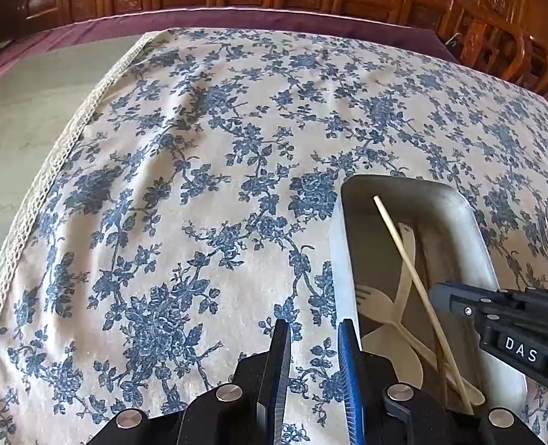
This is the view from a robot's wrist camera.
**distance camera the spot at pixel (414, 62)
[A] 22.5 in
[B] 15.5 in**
[A] 22.5 in

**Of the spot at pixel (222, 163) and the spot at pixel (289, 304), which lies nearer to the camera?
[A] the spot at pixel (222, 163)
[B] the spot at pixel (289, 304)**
[B] the spot at pixel (289, 304)

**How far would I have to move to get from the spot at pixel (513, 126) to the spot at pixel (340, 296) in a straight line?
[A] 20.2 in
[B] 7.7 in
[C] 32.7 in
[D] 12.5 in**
[A] 20.2 in

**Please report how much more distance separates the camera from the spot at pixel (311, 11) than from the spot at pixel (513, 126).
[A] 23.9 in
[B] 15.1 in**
[A] 23.9 in

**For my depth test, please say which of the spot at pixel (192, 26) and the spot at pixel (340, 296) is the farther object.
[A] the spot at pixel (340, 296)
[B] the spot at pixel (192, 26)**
[B] the spot at pixel (192, 26)

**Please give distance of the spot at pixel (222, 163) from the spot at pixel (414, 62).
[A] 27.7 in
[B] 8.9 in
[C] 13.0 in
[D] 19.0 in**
[D] 19.0 in

